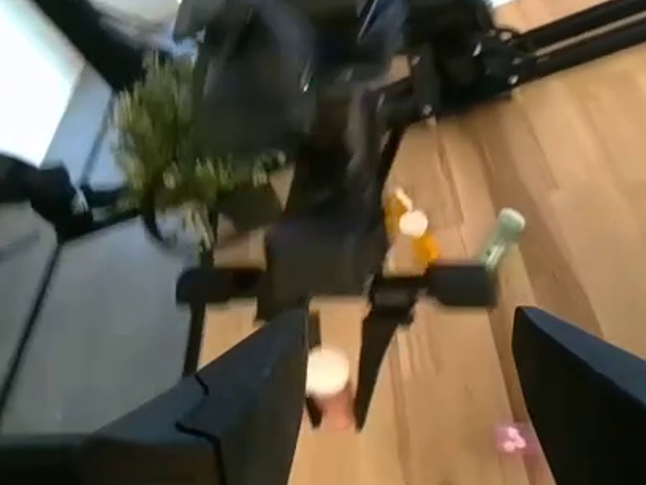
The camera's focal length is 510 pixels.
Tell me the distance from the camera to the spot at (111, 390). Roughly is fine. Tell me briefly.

The camera is 172 cm from the spot at (111, 390).

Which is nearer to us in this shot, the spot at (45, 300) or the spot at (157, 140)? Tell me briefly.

The spot at (157, 140) is nearer the lens.

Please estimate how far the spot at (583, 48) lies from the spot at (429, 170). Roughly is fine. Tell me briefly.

23 cm

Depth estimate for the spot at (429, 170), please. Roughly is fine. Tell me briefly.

59 cm from the camera.

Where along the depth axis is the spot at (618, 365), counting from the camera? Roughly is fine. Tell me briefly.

The spot at (618, 365) sits about 7 cm away.

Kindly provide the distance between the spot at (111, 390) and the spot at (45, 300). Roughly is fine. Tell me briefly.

Somewhere around 68 cm.

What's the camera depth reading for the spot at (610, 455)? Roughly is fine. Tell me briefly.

Its depth is about 7 cm.

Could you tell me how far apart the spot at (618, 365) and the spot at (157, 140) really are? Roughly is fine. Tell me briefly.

It's about 50 cm.

